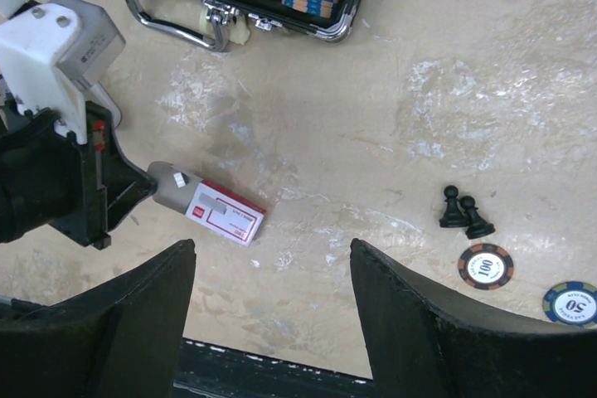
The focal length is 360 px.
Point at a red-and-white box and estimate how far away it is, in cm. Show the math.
Position in the image: (221, 211)
Endpoints: (193, 196), (257, 229)
Size in pixels = sqrt((257 - 193)^2 + (229 - 196)^2) = 72 px
Physical size ≈ 6.9 cm
Depth = focal length * physical size / size in pixels = 360 * 6.9 / 72 = 34.5 cm
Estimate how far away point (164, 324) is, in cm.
10.8
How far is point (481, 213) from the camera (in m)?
0.28
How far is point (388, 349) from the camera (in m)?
0.10
